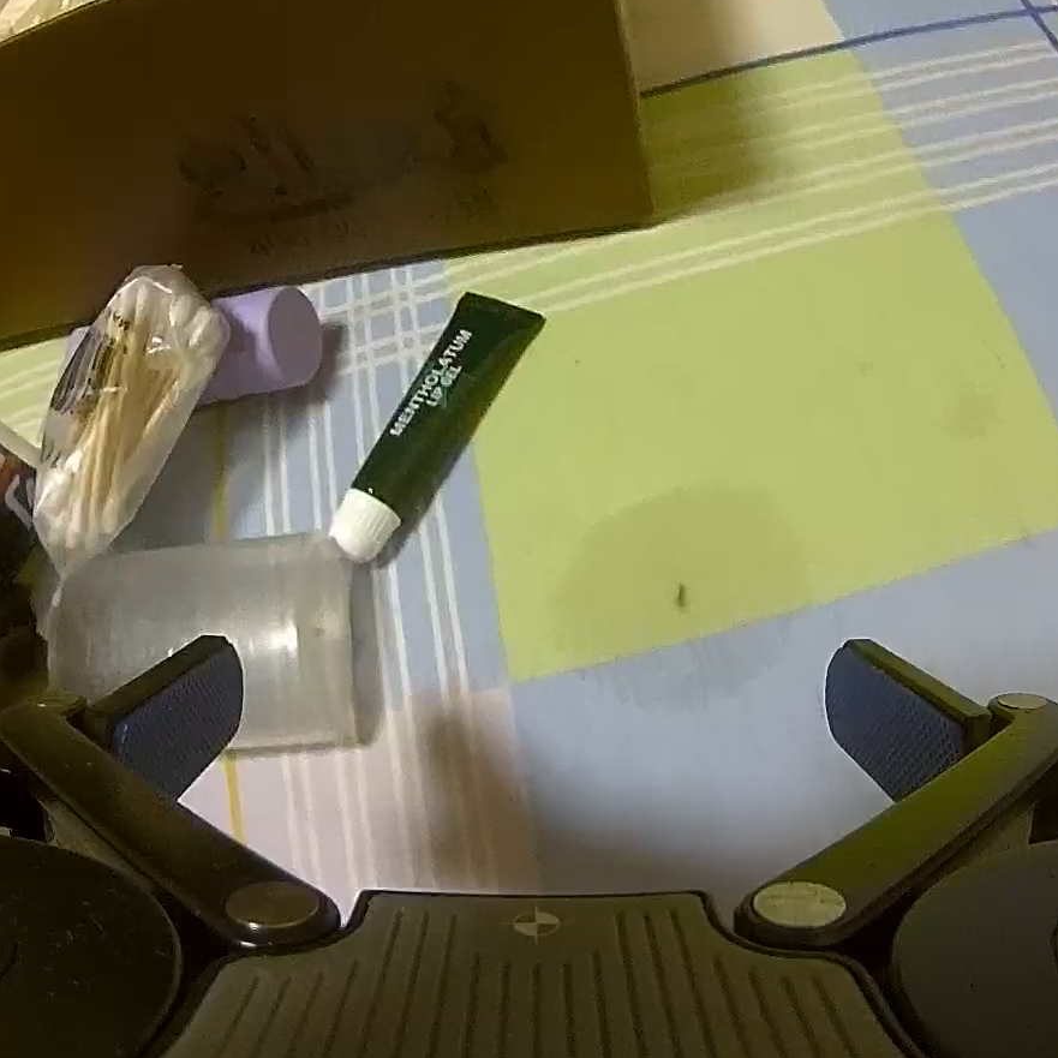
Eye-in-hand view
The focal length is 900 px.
Q: Please work out how wide the green tube is. Answer in a sentence.
A: In reality, the green tube is 2.1 centimetres wide.
Q: Guess the length of the green tube. Answer in a sentence.
A: The true length of the green tube, not its pixel size, is 8.3 centimetres.
Q: How far into the scene is the green tube, counting from the camera? Answer in a sentence.
A: Judging by eye, the green tube is 23.1 centimetres from the camera.
